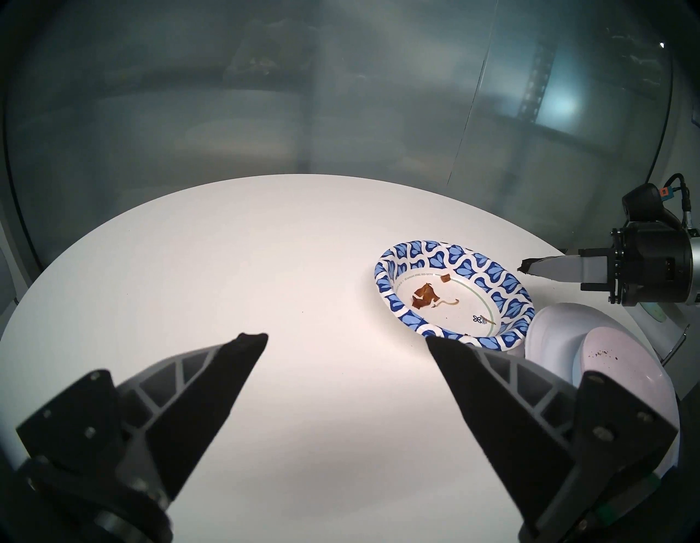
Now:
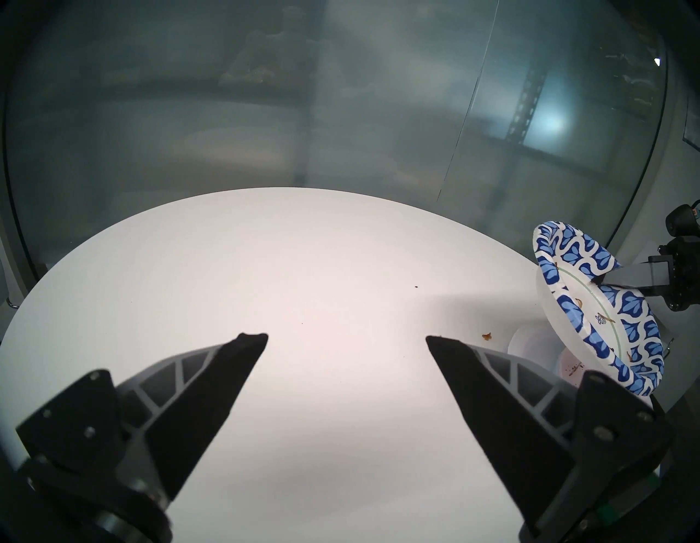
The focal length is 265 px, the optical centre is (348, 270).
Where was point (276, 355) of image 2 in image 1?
[278, 350]
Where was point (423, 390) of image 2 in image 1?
[432, 383]
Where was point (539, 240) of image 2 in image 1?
moved
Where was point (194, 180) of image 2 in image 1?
[198, 173]
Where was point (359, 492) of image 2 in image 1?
[362, 491]
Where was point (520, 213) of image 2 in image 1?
[534, 196]
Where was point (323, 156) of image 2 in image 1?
[327, 142]
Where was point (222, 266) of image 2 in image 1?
[224, 258]
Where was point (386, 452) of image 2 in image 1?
[392, 449]
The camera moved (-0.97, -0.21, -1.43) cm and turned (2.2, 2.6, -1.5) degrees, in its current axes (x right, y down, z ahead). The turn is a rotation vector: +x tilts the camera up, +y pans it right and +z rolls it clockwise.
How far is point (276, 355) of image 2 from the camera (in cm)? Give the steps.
Same point in image 1: (278, 350)
Lens distortion: small
With the camera's turn undone = (278, 350) rotated by (-2.2, -2.6, 1.5) degrees = (262, 360)
Parallax in x = 262 - 276 = -14 px
Pixels from centre = 262 - 348 = -86 px
Depth = (focal length * move right - pixels from centre * move ahead) / parallax = (265 * (-0.97) - (-86) * (-1.43)) / (-14) = (-257.05 - 122.98) / (-14) = -380.03 / (-14) = 27.1 cm
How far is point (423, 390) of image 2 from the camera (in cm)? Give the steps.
Same point in image 1: (432, 383)
Lens distortion: small
With the camera's turn undone = (432, 383) rotated by (-2.2, -2.6, 1.5) degrees = (417, 396)
Parallax in x = 417 - 423 = -6 px, too small to triangulate
Estimated depth: about 26.1 cm
